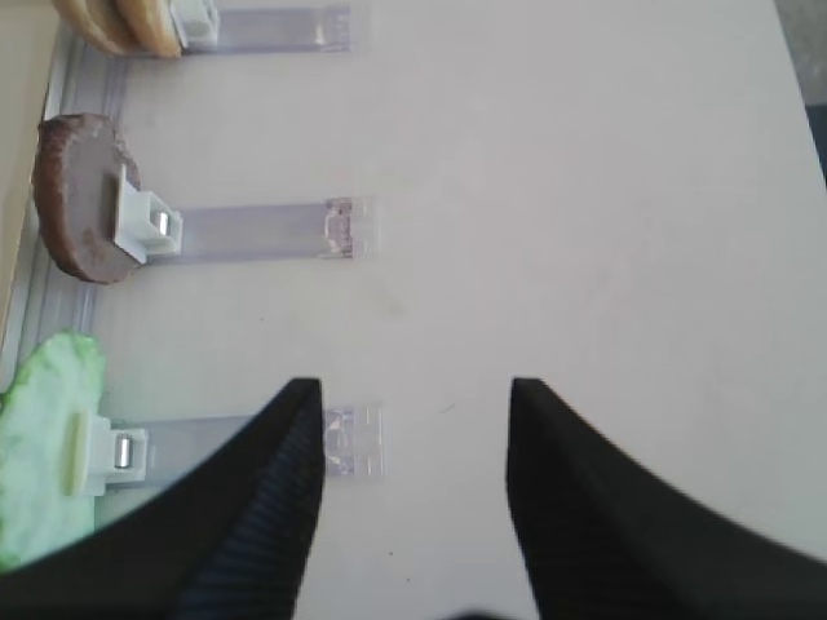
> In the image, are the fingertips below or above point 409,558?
The fingertips appear above point 409,558 in the image.
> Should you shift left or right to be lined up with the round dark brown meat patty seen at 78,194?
Left, judging by the image.
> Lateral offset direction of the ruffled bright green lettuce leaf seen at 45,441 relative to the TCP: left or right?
Left for the ruffled bright green lettuce leaf seen at 45,441.
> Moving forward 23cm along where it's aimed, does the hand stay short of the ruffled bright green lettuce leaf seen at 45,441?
No.
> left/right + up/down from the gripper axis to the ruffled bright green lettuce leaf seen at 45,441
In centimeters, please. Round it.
In the gripper frame, pointing the fingers straight at the ruffled bright green lettuce leaf seen at 45,441 calls for a shift of 16cm left and 9cm down.
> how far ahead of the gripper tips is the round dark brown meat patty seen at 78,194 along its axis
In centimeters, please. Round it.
19cm forward.
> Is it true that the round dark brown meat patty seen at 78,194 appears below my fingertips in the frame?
No.
